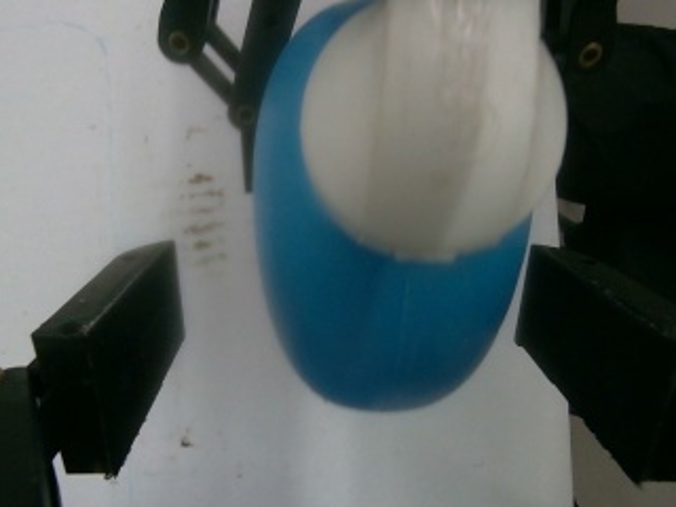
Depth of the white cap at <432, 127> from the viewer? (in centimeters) 7.3 cm
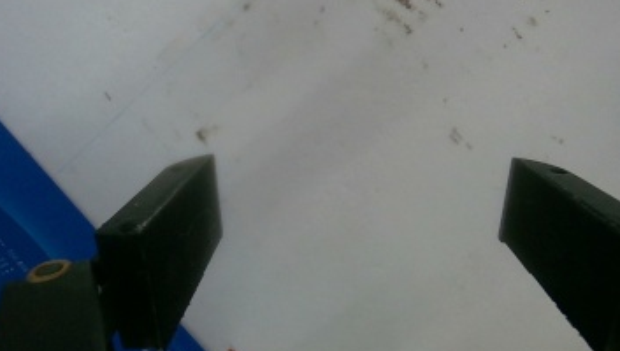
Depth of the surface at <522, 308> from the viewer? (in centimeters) 22.6 cm
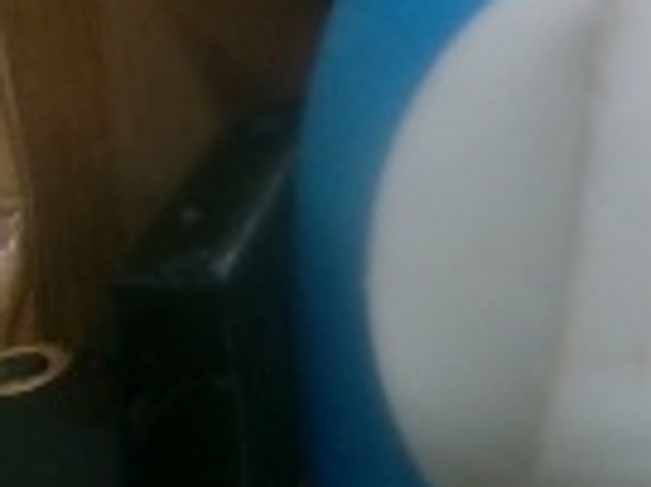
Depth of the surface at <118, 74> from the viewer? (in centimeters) 9.1 cm
